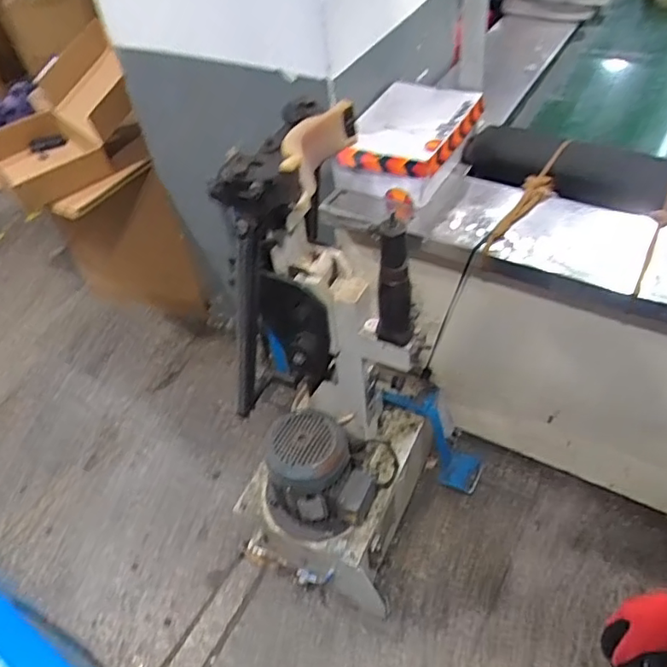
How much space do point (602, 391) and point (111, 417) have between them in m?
1.434

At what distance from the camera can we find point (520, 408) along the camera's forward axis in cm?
145.7

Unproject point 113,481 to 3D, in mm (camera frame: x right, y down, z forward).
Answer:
(-645, 433, 1701)

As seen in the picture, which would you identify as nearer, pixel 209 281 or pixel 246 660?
pixel 246 660

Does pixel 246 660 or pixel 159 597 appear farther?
pixel 159 597

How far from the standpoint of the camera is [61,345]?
212.9 centimetres

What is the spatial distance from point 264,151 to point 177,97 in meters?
0.659

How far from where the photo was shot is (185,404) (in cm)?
187.3

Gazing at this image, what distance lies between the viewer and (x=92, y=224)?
181.6 cm

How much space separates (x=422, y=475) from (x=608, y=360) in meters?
0.590

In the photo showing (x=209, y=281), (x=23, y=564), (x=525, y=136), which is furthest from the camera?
(x=209, y=281)

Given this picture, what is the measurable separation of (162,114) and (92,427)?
0.978m

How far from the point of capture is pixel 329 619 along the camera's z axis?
138.0 centimetres

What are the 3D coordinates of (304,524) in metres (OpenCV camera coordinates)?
(-0.065, 0.419, 1.277)

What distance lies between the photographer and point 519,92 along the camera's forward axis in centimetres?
172.7

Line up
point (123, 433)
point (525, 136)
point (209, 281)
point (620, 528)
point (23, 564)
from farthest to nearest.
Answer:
point (209, 281) > point (123, 433) > point (23, 564) > point (620, 528) > point (525, 136)

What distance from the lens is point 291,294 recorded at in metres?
1.035

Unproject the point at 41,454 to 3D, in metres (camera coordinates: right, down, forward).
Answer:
(-0.893, 0.369, 1.776)

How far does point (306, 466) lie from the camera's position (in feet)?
3.621

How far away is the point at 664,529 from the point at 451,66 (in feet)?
3.994

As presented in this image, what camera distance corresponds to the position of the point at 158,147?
1.573 metres

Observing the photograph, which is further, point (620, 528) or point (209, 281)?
point (209, 281)

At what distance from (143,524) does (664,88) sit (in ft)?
5.985
